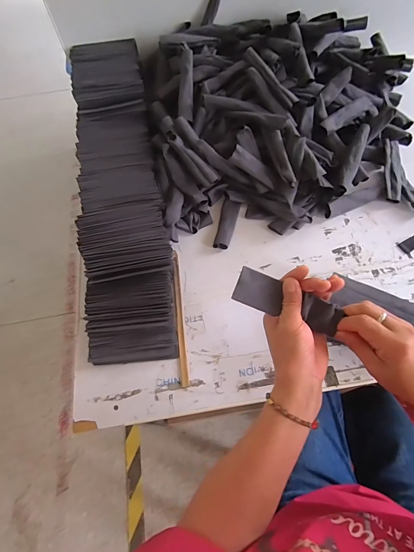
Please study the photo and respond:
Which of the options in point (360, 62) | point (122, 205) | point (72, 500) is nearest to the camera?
point (122, 205)

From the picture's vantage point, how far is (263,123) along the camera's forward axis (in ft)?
2.10

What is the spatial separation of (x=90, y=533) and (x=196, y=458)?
1.436 feet

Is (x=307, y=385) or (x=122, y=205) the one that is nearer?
(x=307, y=385)

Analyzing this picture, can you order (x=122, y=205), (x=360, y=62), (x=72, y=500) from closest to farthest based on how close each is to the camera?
(x=122, y=205), (x=360, y=62), (x=72, y=500)

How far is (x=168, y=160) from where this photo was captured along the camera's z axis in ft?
2.12

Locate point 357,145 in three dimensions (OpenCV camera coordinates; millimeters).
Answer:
(312, -272, 640)

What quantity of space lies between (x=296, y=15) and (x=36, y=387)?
5.187 feet

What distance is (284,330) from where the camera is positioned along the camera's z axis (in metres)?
0.36

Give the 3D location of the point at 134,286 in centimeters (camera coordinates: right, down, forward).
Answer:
(-13.0, 1.9, 55.7)

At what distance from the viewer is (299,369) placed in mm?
342

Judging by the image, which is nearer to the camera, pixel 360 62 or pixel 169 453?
pixel 360 62

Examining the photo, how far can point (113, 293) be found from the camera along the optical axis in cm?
55.5

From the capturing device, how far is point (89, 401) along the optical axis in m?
0.52

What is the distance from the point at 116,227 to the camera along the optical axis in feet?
1.88

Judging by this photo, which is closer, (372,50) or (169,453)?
(372,50)

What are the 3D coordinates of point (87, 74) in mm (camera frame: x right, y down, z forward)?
(-280, -473, 723)

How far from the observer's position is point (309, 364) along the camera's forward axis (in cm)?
34.8

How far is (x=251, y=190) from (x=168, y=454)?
1023 millimetres

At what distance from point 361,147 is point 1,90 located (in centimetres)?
239.1

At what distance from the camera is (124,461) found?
1155mm

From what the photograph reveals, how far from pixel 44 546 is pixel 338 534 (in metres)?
1.24

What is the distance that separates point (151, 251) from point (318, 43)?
591mm
